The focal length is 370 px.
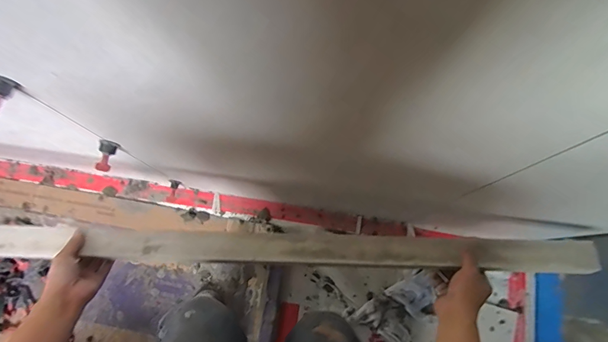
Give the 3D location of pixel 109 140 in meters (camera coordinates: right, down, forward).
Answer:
(-0.332, -0.052, 0.626)

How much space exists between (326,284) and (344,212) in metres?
0.194

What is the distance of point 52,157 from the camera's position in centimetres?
108.6

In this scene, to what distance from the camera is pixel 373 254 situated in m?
0.640

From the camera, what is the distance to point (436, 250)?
0.628 metres

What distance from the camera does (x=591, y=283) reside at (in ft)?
2.573

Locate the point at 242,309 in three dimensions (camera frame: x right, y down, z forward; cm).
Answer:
(-15.5, 34.7, 92.5)

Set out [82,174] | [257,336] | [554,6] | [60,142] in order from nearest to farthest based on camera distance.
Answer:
[554,6] → [60,142] → [257,336] → [82,174]

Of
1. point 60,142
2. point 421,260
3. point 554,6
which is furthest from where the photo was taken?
point 60,142

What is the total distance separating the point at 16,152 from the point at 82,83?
36.06 inches

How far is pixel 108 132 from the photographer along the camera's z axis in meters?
0.586

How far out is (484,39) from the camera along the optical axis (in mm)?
220

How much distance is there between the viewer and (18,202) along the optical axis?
1.014m

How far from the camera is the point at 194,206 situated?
3.363 feet

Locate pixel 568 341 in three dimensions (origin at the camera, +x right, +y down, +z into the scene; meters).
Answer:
(0.604, 0.390, 0.841)

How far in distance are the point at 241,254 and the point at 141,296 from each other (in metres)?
0.485

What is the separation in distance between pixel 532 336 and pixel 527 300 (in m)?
0.092

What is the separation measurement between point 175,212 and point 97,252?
0.379 m

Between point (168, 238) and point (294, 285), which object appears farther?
point (294, 285)

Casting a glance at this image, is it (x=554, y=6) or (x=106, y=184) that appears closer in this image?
(x=554, y=6)

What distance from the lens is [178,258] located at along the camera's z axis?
644 millimetres

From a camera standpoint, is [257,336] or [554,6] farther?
[257,336]

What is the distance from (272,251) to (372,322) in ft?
1.379
